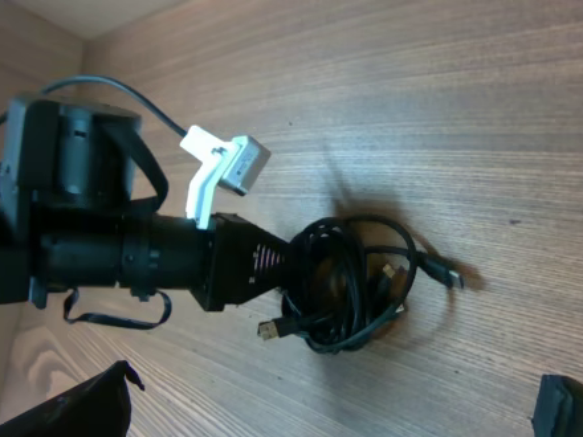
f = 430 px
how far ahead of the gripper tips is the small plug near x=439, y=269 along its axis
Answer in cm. 20.7 centimetres
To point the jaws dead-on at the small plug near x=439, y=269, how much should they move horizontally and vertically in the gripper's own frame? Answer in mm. right 73 millimetres, then down 82 millimetres
